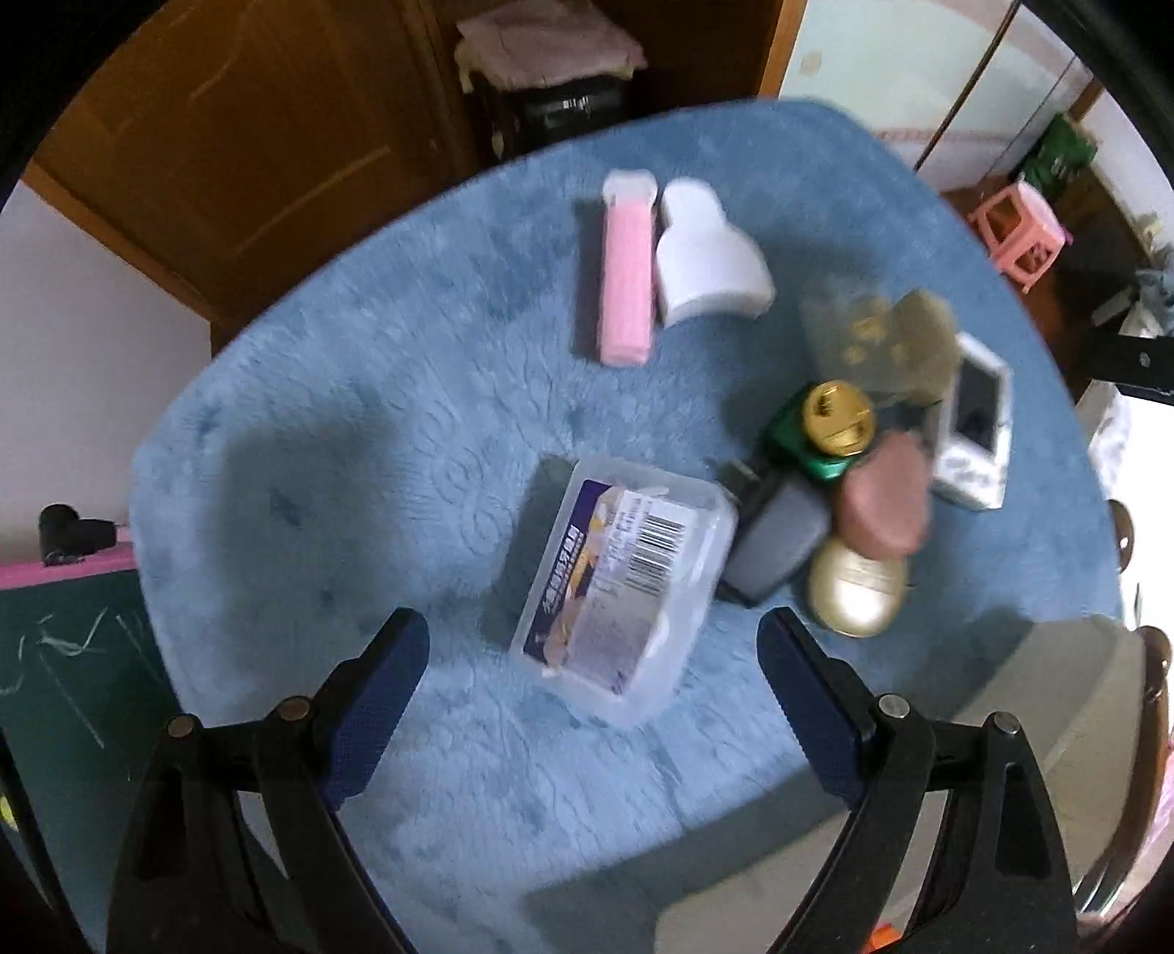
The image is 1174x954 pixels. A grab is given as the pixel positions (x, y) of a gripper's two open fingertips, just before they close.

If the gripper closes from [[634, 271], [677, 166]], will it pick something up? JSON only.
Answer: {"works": false, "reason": "finger_hits_object"}

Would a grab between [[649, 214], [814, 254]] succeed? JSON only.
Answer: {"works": false, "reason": "finger_hits_object"}

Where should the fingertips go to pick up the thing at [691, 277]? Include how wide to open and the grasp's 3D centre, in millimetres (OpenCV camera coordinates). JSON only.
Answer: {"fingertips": [[592, 252], [775, 294]], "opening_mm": 90, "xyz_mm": [46, -105, 192]}

